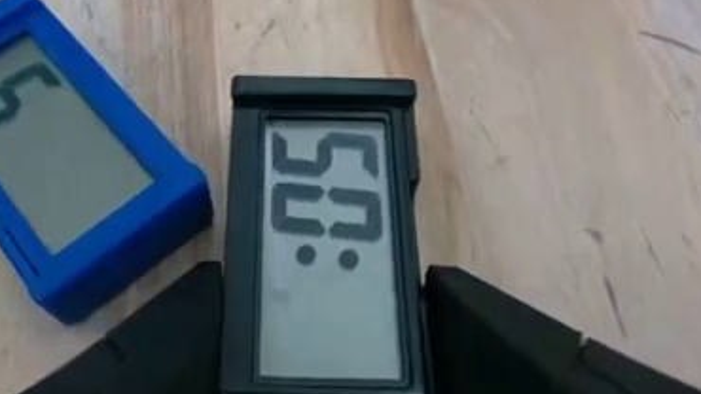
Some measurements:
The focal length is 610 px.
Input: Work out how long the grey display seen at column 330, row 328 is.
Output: Looks like 1.6 inches.
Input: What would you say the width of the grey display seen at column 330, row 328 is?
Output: That'd be about 0.8 inches.
